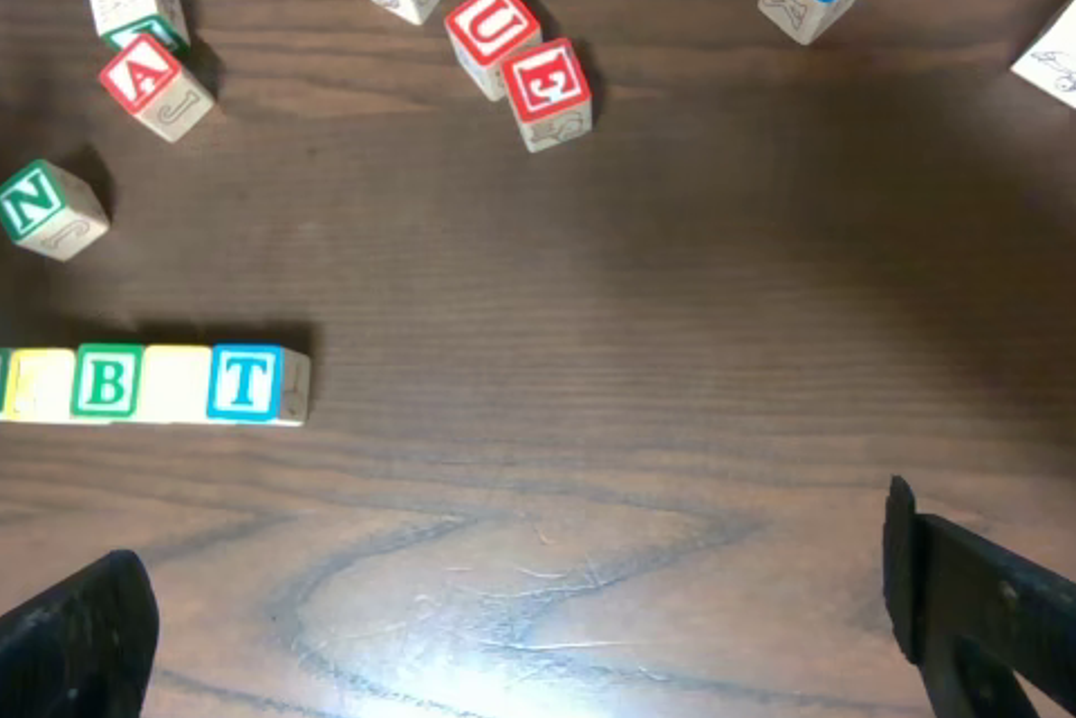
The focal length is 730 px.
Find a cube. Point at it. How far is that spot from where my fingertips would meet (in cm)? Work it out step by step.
Where the fingertips would meet: pixel (504, 603), depth ≈ 9.5 cm
Cube: pixel (48, 205), depth ≈ 31.2 cm
Ahead = object depth - fingertip depth = 31.2 - 9.5 = 21.7 cm
Right of the fingertips ≈ -19.7 cm
Down from the fingertips ≈ -9.1 cm
Distance = √(ahead² + right² + down²) = √(21.7² + (-19.7)² + (-9.1)²) = 30.7 cm
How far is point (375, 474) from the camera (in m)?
0.304
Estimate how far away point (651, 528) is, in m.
0.286
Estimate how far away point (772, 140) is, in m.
0.306
